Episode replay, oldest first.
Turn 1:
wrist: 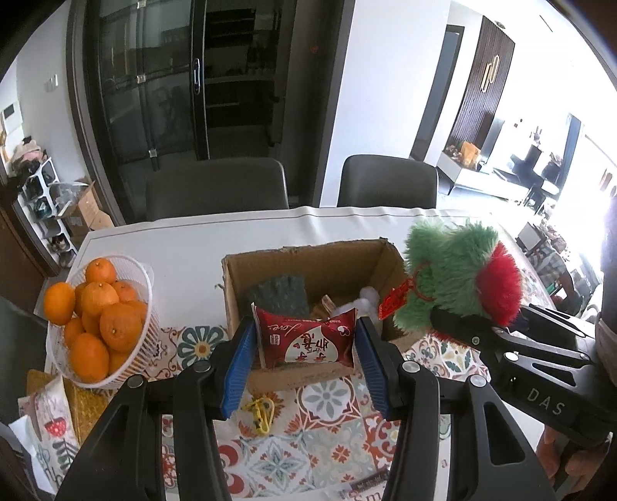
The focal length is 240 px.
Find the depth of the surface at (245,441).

25.9cm

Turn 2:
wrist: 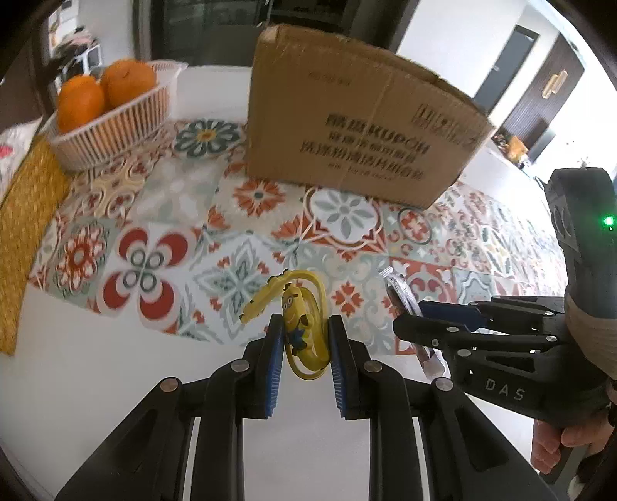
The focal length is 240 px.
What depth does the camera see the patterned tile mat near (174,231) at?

19.7cm

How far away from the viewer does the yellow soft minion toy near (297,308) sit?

10.9cm

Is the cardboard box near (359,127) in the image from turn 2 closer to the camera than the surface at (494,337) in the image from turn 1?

Nope

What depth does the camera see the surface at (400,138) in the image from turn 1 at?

130.2cm

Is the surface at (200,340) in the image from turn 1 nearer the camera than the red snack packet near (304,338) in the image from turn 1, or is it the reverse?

The red snack packet near (304,338) in the image from turn 1

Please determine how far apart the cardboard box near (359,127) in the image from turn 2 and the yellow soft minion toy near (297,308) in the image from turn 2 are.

16.2cm

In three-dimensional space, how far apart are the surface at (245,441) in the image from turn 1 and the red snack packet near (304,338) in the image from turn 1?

28.0cm

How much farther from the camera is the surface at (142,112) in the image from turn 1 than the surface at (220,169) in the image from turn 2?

67.3cm

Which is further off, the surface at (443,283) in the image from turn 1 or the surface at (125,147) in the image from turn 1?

The surface at (125,147) in the image from turn 1

